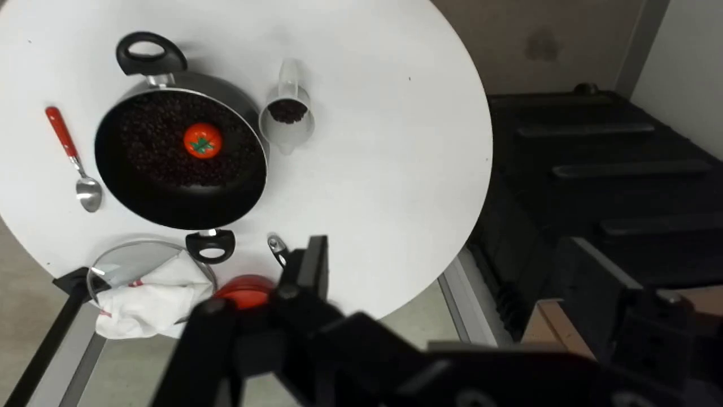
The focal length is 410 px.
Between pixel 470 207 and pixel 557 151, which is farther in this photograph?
pixel 557 151

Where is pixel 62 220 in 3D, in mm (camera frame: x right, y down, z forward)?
(-555, 30, 769)

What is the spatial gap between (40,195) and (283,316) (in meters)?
0.836

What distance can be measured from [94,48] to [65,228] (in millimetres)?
366

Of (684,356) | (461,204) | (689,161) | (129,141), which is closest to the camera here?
(684,356)

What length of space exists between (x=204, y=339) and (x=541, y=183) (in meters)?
1.167

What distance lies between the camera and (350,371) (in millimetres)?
87

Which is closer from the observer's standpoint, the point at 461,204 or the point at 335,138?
the point at 335,138

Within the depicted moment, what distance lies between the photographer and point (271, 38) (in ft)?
2.024

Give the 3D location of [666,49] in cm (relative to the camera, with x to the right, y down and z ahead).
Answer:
(102.0, -52.1, 139.4)

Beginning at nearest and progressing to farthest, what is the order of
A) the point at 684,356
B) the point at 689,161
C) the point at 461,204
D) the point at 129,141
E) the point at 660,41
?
the point at 684,356 < the point at 129,141 < the point at 461,204 < the point at 689,161 < the point at 660,41

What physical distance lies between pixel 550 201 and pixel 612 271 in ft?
3.392

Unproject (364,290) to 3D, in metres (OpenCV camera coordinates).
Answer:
(0.004, 0.201, 0.963)

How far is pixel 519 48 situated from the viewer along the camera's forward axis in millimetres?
1450

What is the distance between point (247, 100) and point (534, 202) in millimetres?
771

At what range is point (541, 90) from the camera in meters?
1.557

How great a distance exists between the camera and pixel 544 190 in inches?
43.66

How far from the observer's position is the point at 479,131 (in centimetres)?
74.6

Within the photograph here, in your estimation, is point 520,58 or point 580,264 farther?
point 520,58

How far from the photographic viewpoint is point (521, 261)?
3.604 feet

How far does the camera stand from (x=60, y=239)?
79.2 cm

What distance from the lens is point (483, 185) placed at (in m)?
0.817

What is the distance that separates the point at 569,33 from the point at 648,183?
2.045ft
